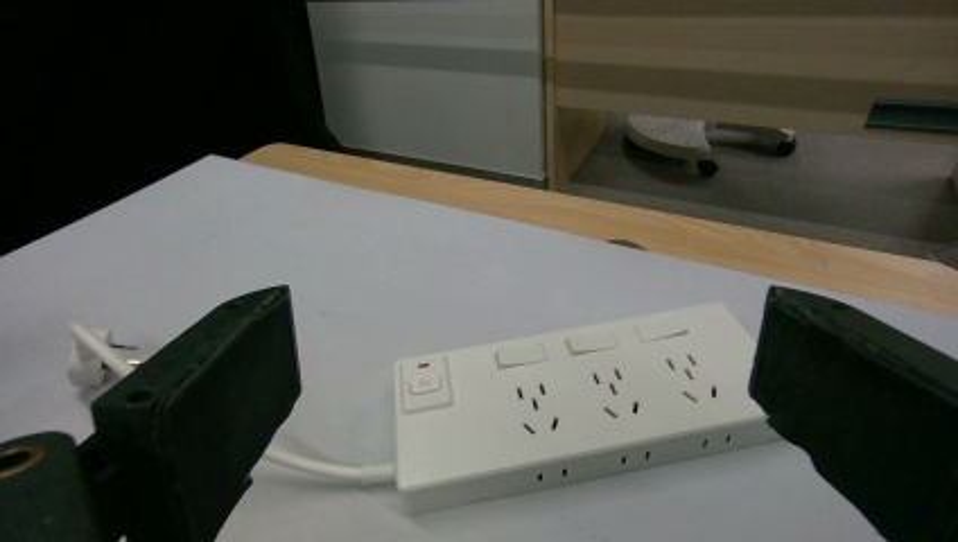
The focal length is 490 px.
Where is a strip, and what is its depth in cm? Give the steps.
Location: (577, 400)
Endpoints: (562, 330), (589, 476)
Apparent size = √((589 - 562)² + (476 - 330)²) = 148 px
True size ≈ 8.7 cm
Distance from the camera = focal length · true size / apparent size = 490 · 8.7 / 148 = 28.8 cm
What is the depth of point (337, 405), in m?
0.308
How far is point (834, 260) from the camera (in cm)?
40.6
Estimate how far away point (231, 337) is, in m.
0.072
